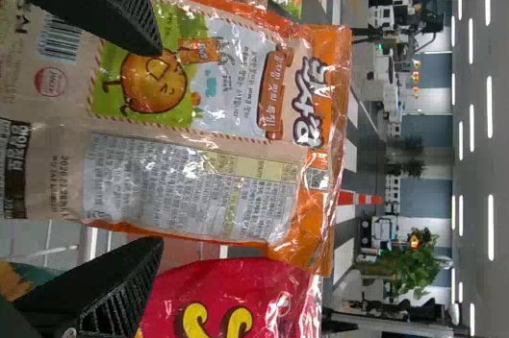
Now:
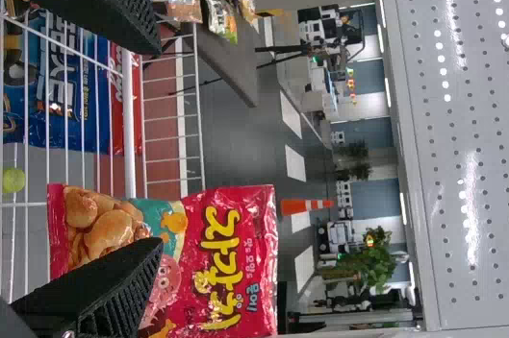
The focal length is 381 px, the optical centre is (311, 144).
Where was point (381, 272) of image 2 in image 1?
[422, 276]
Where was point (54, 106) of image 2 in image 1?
out of view
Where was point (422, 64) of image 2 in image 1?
out of view
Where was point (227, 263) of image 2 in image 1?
out of view
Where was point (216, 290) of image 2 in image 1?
out of view
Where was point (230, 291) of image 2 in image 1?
out of view
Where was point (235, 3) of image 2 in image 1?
out of view
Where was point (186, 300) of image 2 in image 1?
out of view
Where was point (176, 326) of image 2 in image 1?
out of view
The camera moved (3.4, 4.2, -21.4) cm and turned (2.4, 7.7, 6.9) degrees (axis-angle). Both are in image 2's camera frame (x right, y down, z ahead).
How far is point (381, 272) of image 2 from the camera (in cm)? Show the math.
In image 1: (422, 276)
Lens distortion: small
With the camera's turn undone = (422, 276) rotated by (-2.4, -7.7, -6.9) degrees = (385, 278)
Shift in y = 278 − 272 = 6 px, too small to triangulate
Depth by eye ≈ 624.4 cm
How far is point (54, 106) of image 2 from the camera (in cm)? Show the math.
In image 1: out of view, so can't triangulate
Depth by eye ≈ 43.1 cm
